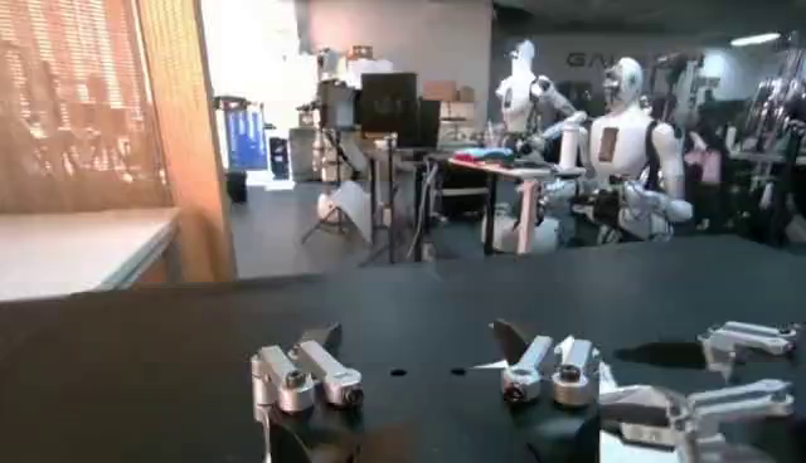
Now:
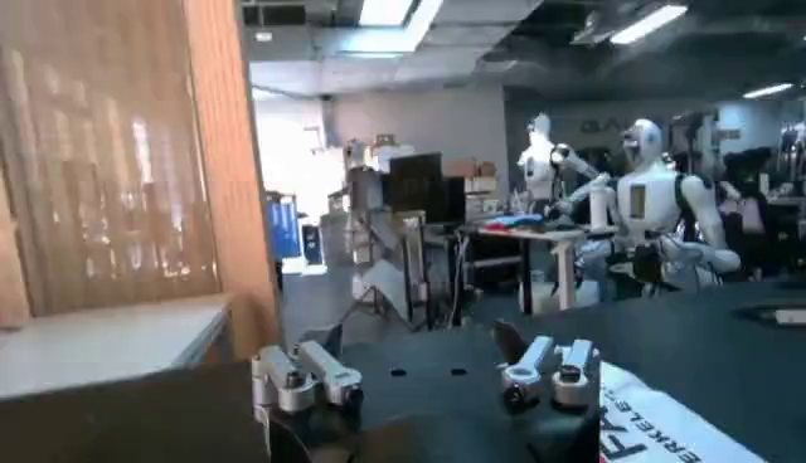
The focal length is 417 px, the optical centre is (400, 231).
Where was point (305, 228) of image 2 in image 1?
[272, 140]
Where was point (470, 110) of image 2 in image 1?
[455, 27]
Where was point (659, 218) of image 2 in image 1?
[626, 164]
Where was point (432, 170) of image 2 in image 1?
[407, 91]
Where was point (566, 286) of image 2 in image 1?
[527, 223]
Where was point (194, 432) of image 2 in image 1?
[117, 359]
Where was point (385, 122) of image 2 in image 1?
[364, 32]
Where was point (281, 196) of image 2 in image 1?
[248, 104]
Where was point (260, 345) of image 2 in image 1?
[211, 262]
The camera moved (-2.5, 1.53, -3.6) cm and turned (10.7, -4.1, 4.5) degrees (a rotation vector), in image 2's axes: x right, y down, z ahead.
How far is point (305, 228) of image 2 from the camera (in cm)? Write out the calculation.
Same point in image 1: (272, 140)
Lens distortion: small
Without the rotation = (272, 140) rotated by (-10.7, 4.1, -4.5) degrees = (303, 229)
Disparity in x = 303 − 305 = -2 px, too small to triangulate
Depth ≈ 575.1 cm
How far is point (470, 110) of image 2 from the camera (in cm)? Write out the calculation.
Same point in image 1: (455, 27)
Lens distortion: small
Without the rotation = (455, 27) rotated by (-10.7, 4.1, -4.5) degrees = (468, 110)
Disparity in x = 468 − 470 = -2 px, too small to triangulate
Depth ≈ 581.1 cm
